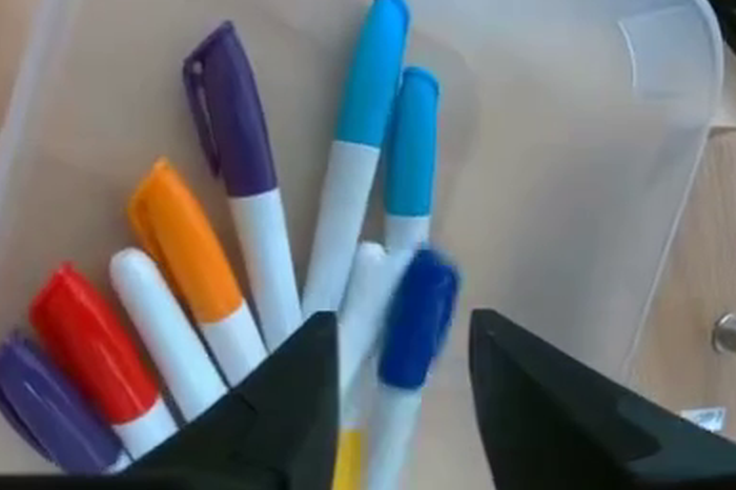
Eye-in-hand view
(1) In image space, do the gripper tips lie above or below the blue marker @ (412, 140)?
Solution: below
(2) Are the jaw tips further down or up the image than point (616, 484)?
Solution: up
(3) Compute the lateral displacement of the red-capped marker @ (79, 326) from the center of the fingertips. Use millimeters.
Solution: 70 mm left
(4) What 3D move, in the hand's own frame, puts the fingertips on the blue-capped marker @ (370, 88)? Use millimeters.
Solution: 8 mm left, 37 mm up and 61 mm forward
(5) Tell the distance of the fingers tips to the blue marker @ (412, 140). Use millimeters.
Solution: approximately 67 mm
